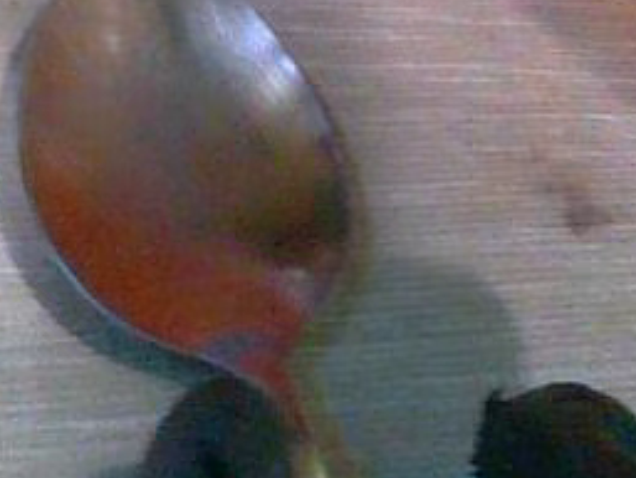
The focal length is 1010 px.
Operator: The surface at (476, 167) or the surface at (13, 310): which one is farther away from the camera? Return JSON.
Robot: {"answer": "surface at (476, 167)"}
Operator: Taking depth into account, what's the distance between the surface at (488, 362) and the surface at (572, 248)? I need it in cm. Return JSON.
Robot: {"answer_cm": 2.1}
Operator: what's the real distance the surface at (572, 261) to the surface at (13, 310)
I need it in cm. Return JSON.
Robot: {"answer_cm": 6.8}
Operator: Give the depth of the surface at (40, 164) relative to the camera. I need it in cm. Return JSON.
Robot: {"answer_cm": 11.6}
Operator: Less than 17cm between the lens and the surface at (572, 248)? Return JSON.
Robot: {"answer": true}
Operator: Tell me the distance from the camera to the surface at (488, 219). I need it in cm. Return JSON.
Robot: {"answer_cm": 12.8}
